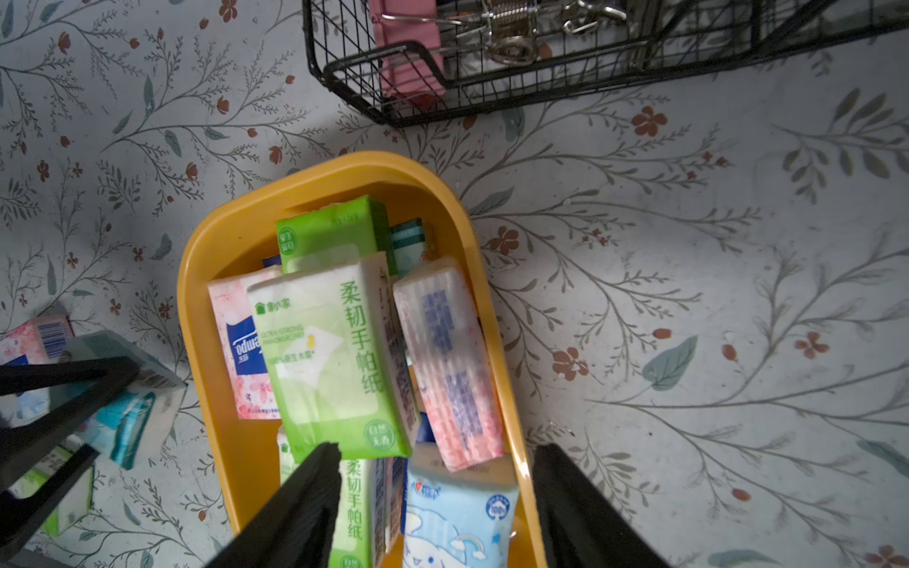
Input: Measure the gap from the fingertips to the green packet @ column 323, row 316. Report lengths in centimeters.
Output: approx 6.6 centimeters
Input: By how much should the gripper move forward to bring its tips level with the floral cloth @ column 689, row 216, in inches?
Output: 4.0 inches forward.
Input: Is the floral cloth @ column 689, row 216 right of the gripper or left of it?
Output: Right for the floral cloth @ column 689, row 216.
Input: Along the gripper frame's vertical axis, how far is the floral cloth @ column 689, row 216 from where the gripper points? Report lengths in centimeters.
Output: Move the gripper 4.1 centimeters up.
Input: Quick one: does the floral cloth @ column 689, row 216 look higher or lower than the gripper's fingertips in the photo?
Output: In the photo, the floral cloth @ column 689, row 216 appears higher than the gripper's fingertips.
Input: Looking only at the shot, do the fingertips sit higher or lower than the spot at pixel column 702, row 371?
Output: In the shot, the fingertips appear lower than the spot at pixel column 702, row 371.
